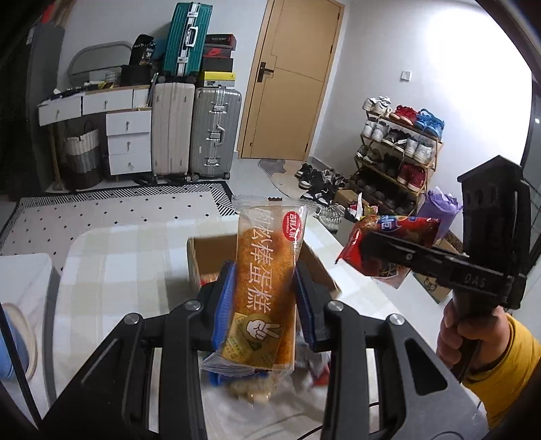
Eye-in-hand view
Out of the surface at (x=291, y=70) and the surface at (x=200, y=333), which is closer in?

surface at (x=200, y=333)

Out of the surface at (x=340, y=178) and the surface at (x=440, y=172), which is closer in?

surface at (x=440, y=172)

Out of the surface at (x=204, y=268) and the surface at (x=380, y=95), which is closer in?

surface at (x=204, y=268)

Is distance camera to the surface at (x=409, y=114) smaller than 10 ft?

Yep.

